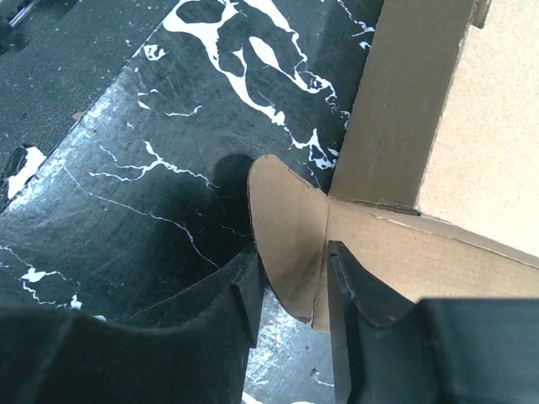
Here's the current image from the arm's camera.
| lateral correction for the box at <498, 198> | Right. |
